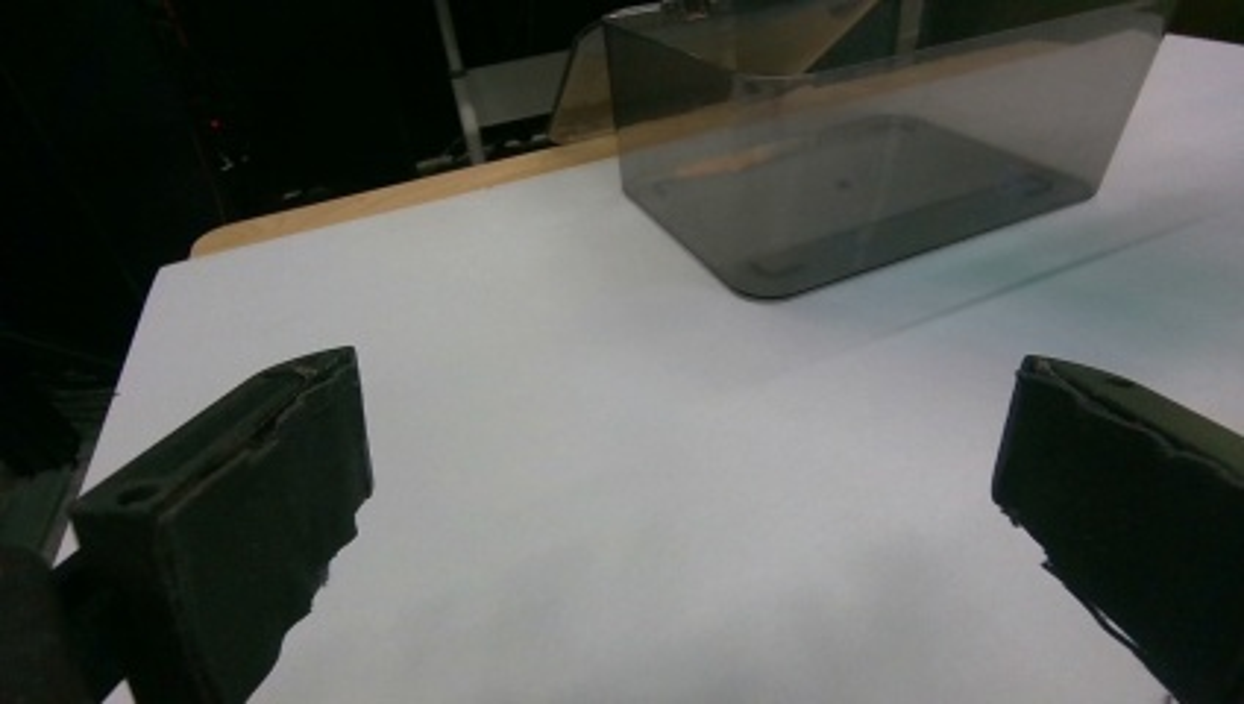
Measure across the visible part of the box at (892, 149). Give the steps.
Real span ≈ 25.4 cm
Edges: (620, 149), (1113, 149)
Apparent span = 1113 - 620 = 493 px
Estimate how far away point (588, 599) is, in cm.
18.4
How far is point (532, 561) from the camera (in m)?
0.195
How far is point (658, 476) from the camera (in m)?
0.217
